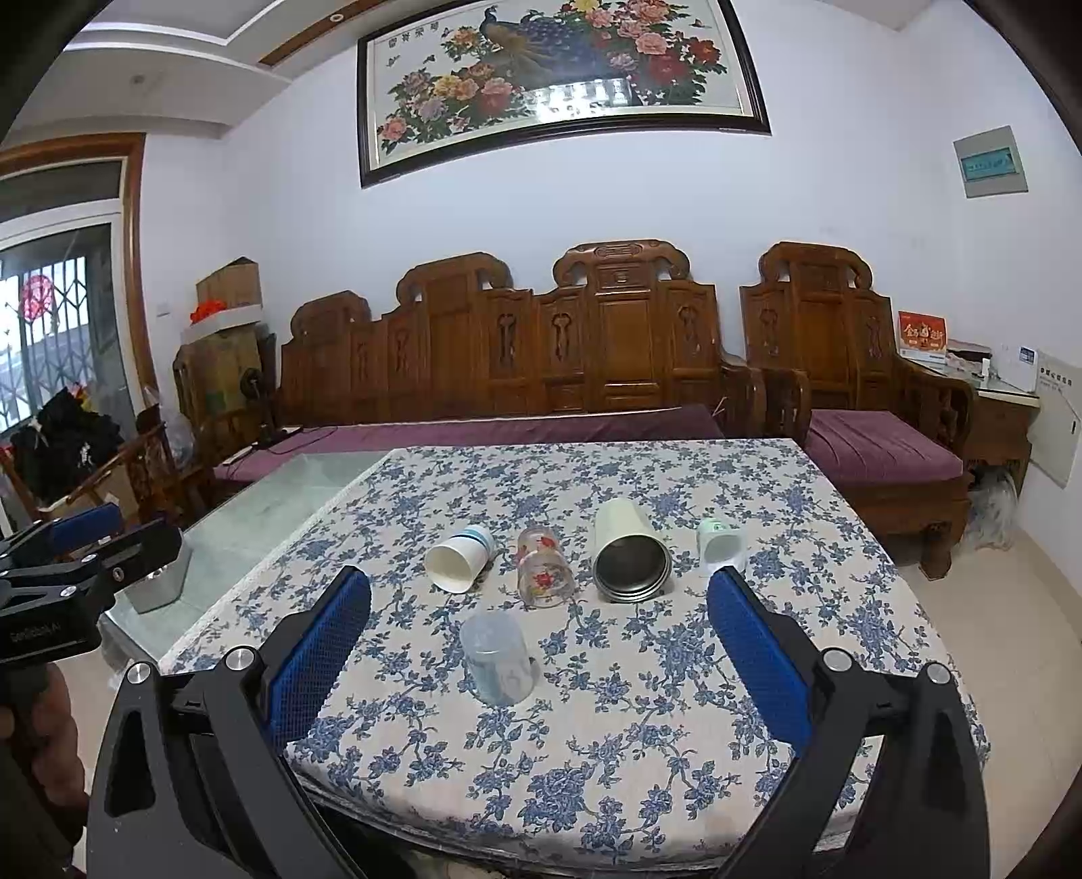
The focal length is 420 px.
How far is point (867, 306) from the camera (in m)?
1.202
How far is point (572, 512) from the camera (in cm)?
67.6
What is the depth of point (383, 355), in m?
1.754
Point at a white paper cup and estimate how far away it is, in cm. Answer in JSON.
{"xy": [456, 560], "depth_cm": 49.5}
